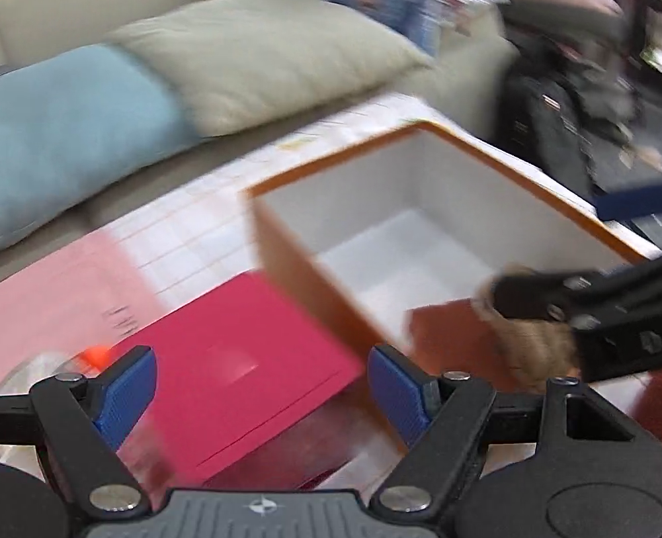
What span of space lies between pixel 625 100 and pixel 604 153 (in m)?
0.238

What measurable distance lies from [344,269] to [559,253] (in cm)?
21.4

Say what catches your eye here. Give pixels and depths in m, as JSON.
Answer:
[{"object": "pink lid", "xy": [254, 371], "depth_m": 0.282}]

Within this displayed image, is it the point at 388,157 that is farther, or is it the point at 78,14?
the point at 78,14

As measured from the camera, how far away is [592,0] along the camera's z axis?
128.3 centimetres

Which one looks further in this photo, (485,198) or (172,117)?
(172,117)

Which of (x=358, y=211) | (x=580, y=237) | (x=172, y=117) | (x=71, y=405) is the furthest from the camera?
(x=172, y=117)

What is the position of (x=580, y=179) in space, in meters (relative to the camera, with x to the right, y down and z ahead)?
(0.591, -0.196, 1.039)

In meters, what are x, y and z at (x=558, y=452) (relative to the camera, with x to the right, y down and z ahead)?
(0.037, 0.030, 0.070)

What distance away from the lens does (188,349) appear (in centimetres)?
29.4

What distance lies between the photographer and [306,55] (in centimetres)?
70.5

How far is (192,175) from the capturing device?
0.674 meters

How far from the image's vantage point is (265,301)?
12.64 inches

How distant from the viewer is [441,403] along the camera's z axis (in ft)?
0.337

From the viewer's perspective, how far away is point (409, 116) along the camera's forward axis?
73.4 cm

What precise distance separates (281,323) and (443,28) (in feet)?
2.865

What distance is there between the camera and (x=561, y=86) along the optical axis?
99.1cm

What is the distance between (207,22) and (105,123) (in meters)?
0.321
